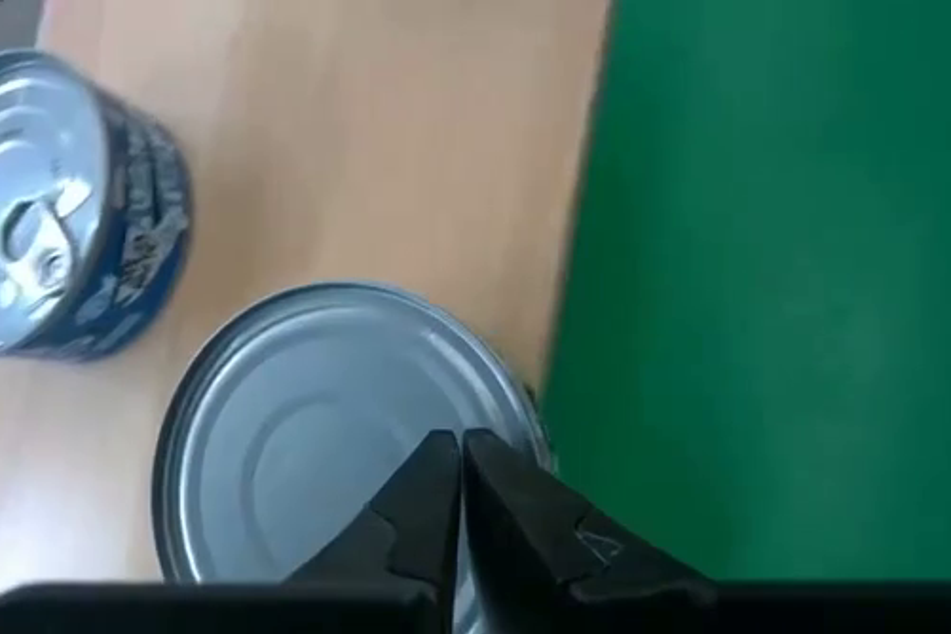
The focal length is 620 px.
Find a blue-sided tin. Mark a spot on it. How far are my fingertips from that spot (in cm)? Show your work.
Where the fingertips would meet: pixel (460, 454), depth: about 11.0 cm
Blue-sided tin: pixel (46, 200), depth: about 16.3 cm
Ahead = object depth - fingertip depth = 16.3 - 11.0 = 5.3 cm
Right of the fingertips: about -10.6 cm
Down from the fingertips: about -5.8 cm
Distance = sqrt(ahead^2 + right^2 + down^2) = sqrt(5.3^2 + (-10.6)^2 + (-5.8)^2) = 13.2 cm
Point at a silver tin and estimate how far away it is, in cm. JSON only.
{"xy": [346, 369], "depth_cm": 11.8}
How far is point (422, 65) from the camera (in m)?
0.16
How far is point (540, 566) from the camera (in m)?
0.06
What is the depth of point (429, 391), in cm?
11.3
